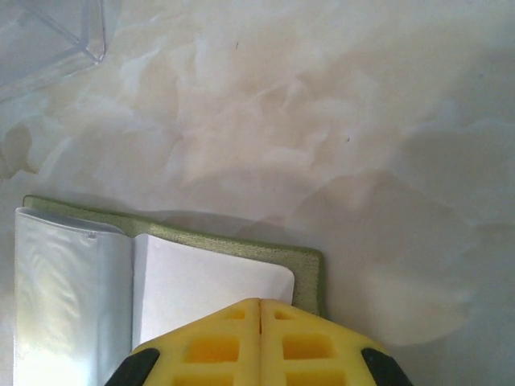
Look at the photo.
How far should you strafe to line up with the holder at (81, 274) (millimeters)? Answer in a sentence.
The lateral offset of the holder at (81, 274) from the gripper fingertips is 69 millimetres left.
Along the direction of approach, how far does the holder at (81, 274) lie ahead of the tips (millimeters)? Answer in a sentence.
The approach-axis offset between the TCP and the holder at (81, 274) is 29 millimetres.
